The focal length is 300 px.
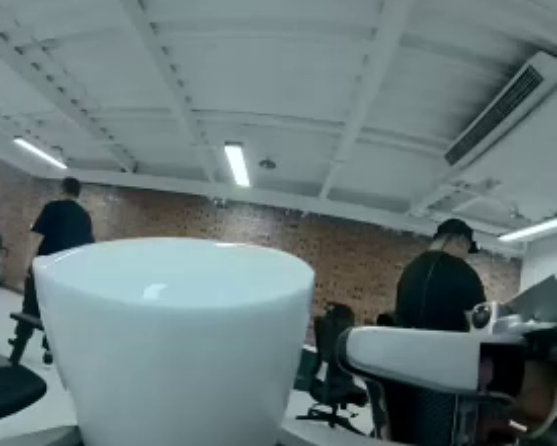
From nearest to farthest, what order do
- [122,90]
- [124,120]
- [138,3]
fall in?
[138,3] < [122,90] < [124,120]

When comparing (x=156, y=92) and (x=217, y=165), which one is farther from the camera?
(x=217, y=165)

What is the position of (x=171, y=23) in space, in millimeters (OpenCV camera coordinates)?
(-663, -1480, 1976)

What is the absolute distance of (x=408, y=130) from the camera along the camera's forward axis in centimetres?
306.1

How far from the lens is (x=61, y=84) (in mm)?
2588

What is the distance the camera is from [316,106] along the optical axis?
2890 millimetres

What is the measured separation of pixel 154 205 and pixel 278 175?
6.120 ft

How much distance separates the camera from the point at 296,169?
4242 millimetres

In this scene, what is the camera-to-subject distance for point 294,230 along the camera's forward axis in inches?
176.06

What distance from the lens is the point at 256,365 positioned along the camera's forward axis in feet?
0.217

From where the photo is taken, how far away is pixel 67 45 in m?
2.067

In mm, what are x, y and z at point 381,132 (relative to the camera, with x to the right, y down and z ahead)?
(1032, -874, 3161)

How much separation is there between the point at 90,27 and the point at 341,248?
3878mm

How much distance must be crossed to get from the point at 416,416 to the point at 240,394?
13.9cm

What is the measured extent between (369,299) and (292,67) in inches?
120.89

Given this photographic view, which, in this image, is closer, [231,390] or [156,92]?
[231,390]

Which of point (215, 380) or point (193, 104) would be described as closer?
point (215, 380)

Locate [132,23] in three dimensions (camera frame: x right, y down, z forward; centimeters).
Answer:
(-85.2, -137.8, 173.1)

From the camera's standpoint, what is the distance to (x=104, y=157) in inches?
159.42

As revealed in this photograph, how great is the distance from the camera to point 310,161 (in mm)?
3960

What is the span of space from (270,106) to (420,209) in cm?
253.0

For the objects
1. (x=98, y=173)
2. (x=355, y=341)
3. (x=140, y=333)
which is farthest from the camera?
(x=98, y=173)

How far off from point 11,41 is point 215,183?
125.86 inches
